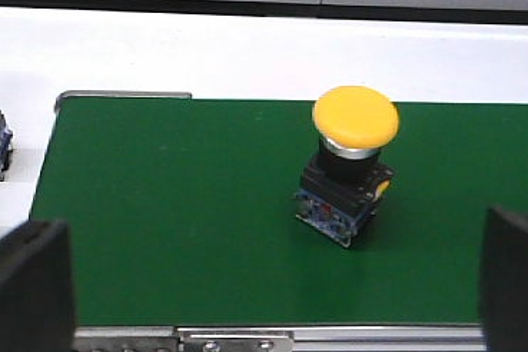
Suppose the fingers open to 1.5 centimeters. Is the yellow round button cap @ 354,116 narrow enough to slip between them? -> No
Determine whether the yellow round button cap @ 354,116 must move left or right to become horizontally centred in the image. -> left
